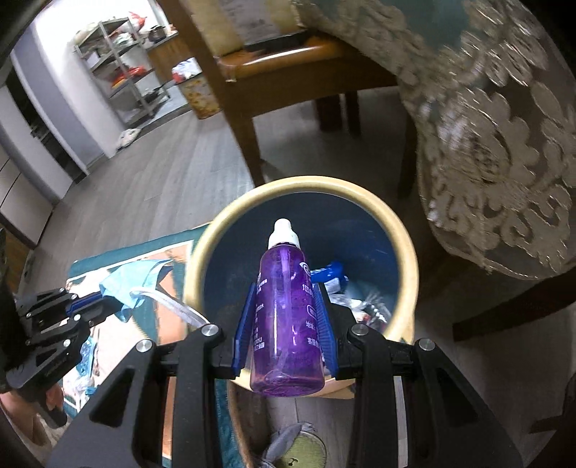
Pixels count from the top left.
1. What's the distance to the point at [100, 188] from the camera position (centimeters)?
114.3 cm
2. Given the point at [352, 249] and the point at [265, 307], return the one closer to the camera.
The point at [265, 307]
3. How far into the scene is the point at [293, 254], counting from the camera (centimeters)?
12.9 cm
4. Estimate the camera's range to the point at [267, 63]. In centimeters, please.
22.6 cm
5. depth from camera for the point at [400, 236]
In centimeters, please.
21.2 cm
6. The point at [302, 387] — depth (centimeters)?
7.6 cm
